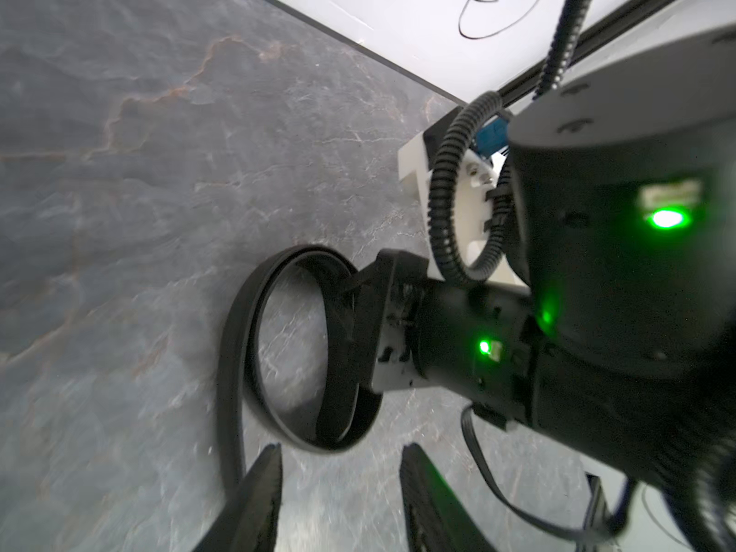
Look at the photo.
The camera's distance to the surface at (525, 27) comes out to 20.1 inches.
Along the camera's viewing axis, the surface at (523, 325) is 5.1 inches out.
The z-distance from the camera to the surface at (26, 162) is 5.6 inches.
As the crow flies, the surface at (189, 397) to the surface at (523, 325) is 7.0 inches.
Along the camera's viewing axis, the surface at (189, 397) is 6.7 inches out.
